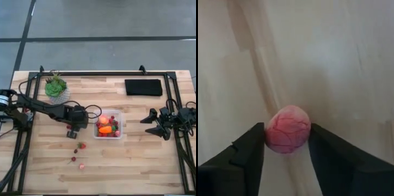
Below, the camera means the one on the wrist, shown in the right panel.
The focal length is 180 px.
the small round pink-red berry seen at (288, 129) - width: 29 millimetres
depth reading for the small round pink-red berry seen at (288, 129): 96 millimetres
